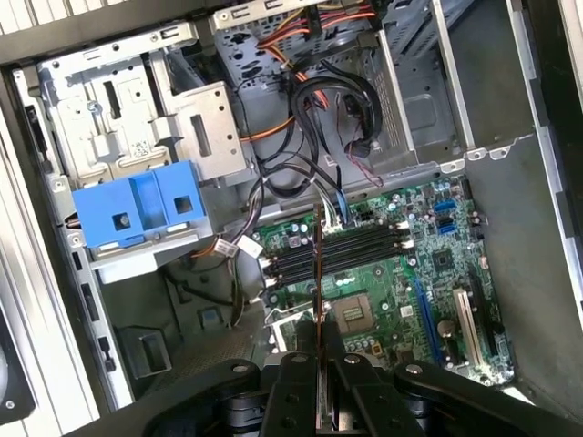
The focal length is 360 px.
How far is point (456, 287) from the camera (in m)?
0.395
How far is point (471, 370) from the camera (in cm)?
40.4
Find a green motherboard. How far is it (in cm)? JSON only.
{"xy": [407, 287], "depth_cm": 39.0}
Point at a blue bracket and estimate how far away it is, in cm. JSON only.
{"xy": [120, 209], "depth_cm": 23.7}
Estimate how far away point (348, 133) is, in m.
0.385
